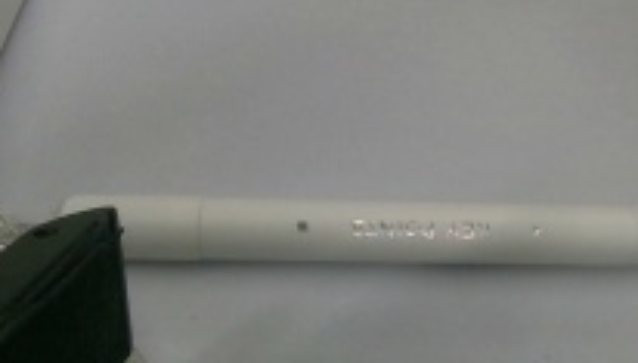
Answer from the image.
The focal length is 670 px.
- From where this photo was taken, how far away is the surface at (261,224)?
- 13.9cm
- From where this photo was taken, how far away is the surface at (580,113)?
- 16.9cm
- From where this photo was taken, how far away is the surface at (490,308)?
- 13.8cm
